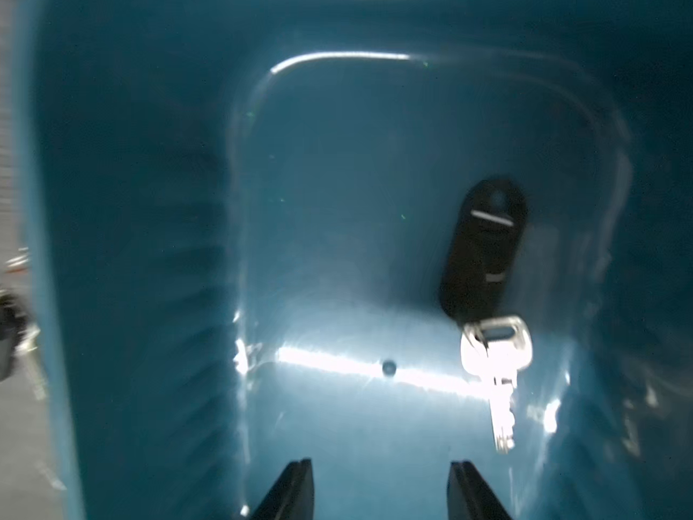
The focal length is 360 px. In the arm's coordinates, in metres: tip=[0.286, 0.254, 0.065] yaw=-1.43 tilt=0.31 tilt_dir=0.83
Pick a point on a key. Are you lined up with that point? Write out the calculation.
Key: at (496, 351)
Spot straight below the gripper: (419, 377)
Gap right in the picture ≈ 0.029 m
Gap up in the picture ≈ 0.014 m
Picture right, in the arm's axes = (cos(yaw), sin(yaw)) = (cos(-1.43), sin(-1.43)) = (0.140, -0.990)
Picture up, in the arm's axes = (-sin(yaw), cos(yaw)) = (0.990, 0.140)
Move = gap right · picture right + gap up · picture up = 0.029 · (0.140, -0.990) + 0.014 · (0.990, 0.140) = (0.018, -0.027) m
Goal = tip + move = (0.286, 0.254) + (0.018, -0.027) = (0.304, 0.227) m
Distance to move = √(0.018² + (-0.027)²) = 0.032 m
Lined up (within 0.02 m)? 0.032 ≥ 0.02, so no
